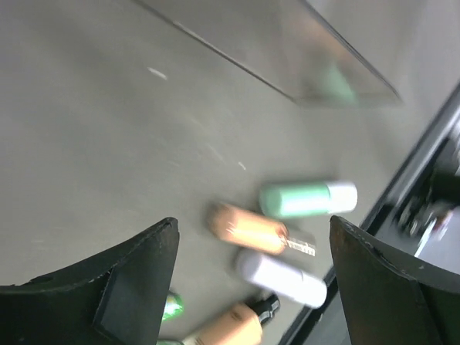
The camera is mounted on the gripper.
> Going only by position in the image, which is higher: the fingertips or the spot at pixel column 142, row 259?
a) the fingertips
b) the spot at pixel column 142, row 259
a
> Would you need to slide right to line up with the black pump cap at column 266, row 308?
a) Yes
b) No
a
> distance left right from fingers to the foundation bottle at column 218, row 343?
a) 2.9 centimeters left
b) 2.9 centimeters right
a
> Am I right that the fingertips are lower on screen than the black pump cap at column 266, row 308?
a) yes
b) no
b
